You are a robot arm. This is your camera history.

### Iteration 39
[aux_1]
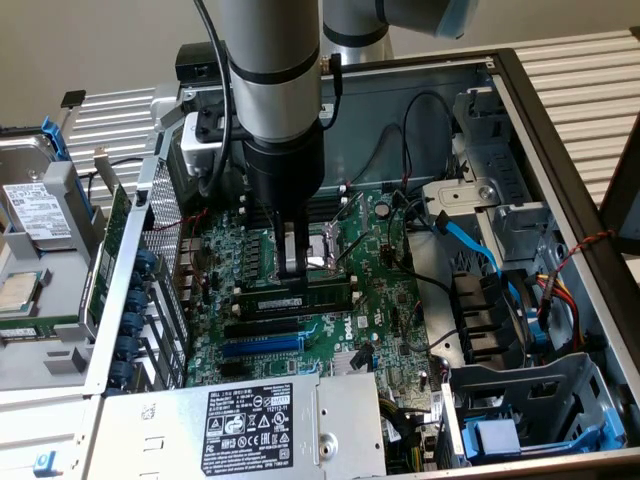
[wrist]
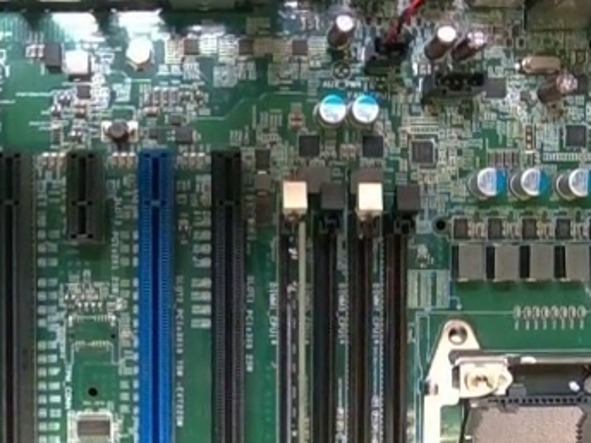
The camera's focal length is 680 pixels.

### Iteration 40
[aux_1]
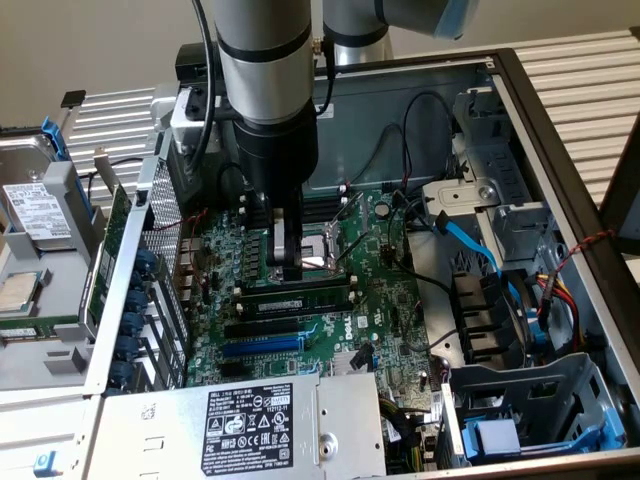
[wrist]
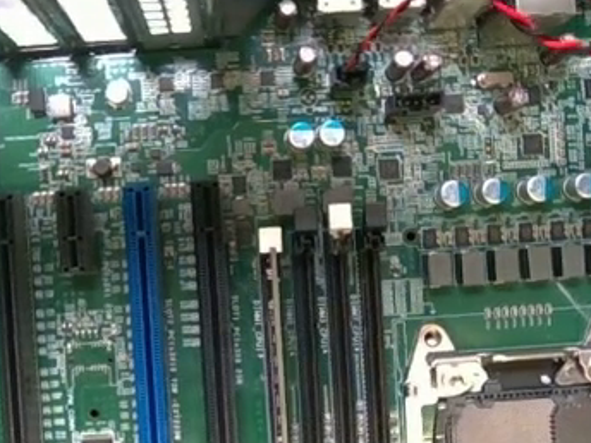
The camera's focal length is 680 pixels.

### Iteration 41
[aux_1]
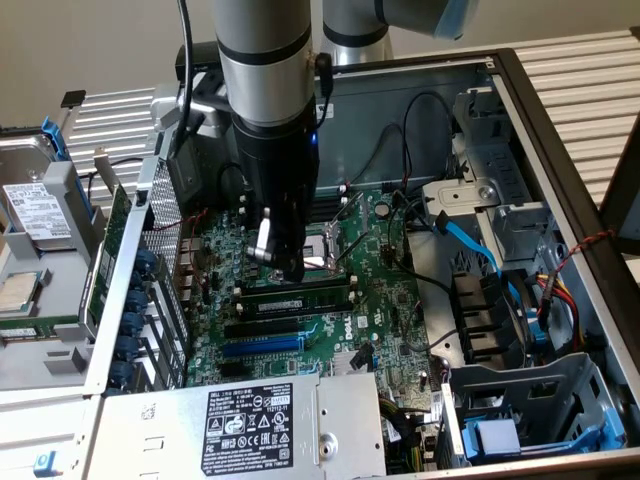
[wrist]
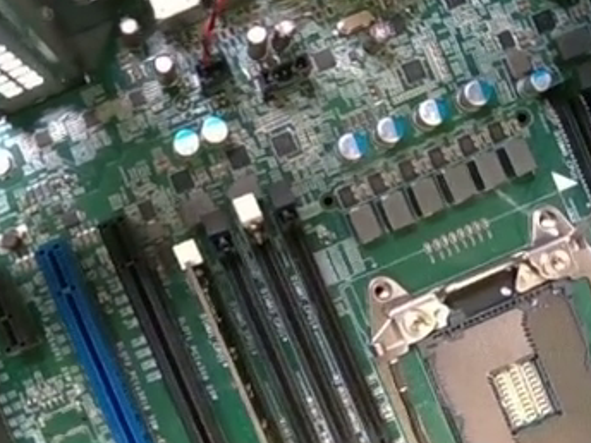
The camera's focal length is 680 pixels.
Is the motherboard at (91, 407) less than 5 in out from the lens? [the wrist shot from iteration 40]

no

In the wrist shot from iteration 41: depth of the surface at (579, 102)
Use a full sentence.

From the lens, the surface at (579, 102) is about 8.5 in away.

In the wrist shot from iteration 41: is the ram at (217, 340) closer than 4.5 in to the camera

no

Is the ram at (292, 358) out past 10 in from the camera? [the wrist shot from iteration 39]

no

